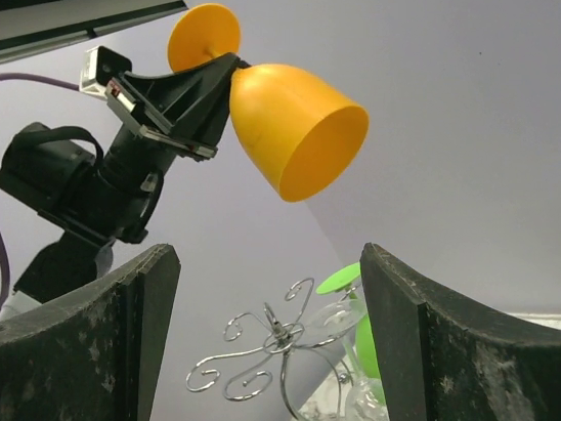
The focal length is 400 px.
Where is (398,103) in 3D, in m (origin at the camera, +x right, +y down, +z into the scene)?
(0.215, -0.194, 0.725)

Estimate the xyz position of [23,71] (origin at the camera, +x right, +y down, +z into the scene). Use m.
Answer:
(-0.490, -0.265, 0.751)

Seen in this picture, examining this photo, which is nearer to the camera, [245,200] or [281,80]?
[281,80]

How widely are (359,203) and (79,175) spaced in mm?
681

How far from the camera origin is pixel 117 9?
2577 mm

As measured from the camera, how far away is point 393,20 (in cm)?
64.2

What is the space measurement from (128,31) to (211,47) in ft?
2.101

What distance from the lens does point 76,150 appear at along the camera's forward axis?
0.374 meters

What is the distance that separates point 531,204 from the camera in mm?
663

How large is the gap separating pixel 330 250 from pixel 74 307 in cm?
102.7

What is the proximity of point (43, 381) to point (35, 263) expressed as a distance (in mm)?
342

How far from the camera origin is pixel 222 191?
0.943m

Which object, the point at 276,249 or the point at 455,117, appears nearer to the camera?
the point at 455,117

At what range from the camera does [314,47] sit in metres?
0.779

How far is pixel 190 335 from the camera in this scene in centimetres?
84.2

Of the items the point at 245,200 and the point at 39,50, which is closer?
the point at 245,200

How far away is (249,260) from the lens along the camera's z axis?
95.1 cm

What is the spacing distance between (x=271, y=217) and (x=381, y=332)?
88.8 centimetres

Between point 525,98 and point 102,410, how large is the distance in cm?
67.0

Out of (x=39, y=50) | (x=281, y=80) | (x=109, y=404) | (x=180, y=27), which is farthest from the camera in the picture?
(x=39, y=50)

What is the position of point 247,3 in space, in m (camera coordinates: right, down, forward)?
(-0.070, -0.434, 0.829)

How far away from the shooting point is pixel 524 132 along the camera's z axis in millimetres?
609

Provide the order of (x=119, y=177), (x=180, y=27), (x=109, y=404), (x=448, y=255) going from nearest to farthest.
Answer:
(x=109, y=404) → (x=180, y=27) → (x=119, y=177) → (x=448, y=255)
